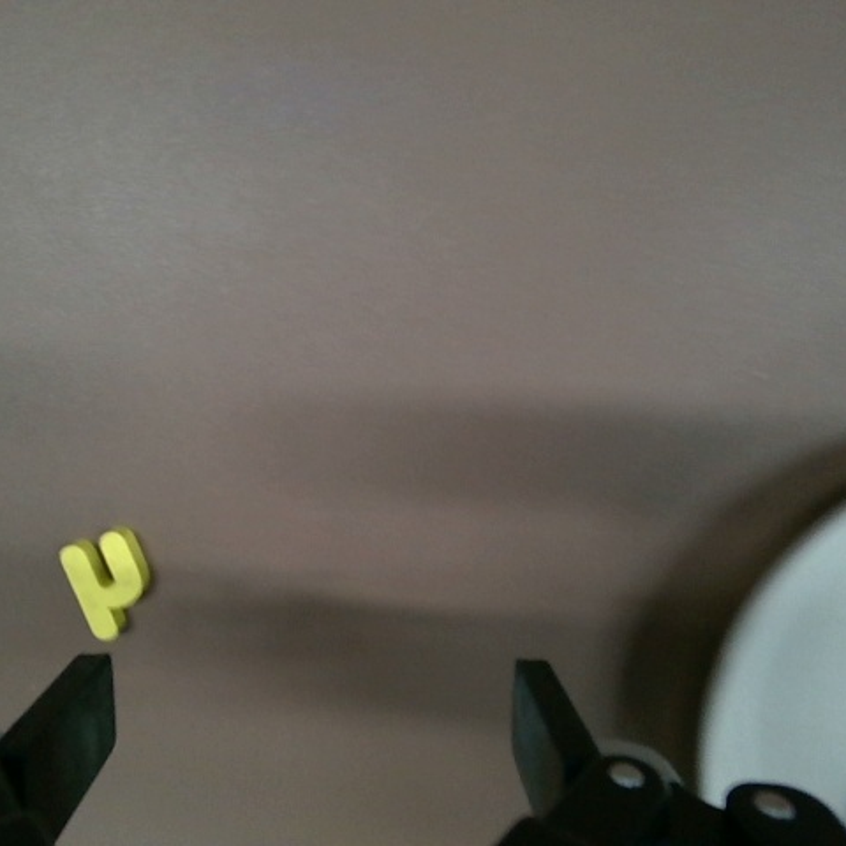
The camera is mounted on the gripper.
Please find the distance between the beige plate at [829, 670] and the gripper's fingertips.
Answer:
16.8 centimetres
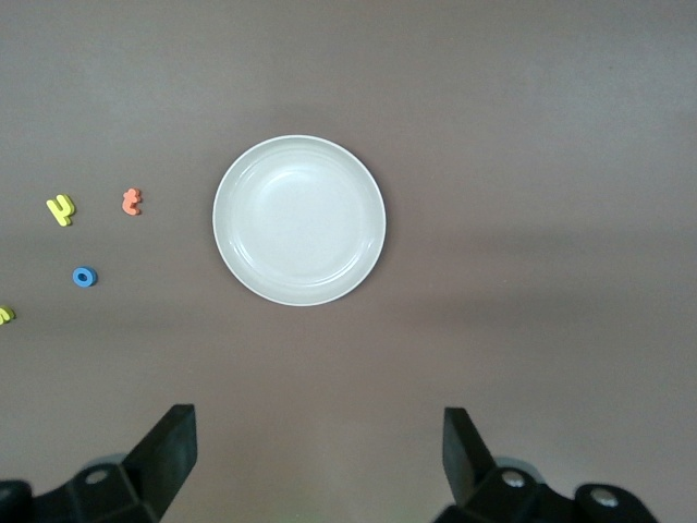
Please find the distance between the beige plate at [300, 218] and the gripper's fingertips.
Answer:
36.0 centimetres
